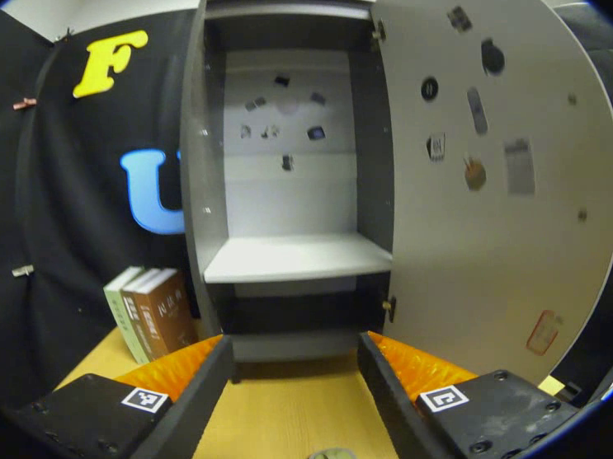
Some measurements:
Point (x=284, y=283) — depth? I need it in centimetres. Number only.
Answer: 71.6
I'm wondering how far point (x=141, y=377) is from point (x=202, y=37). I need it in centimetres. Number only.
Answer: 56.7
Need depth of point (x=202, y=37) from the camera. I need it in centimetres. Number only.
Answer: 34.4
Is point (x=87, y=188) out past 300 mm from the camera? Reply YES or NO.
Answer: YES
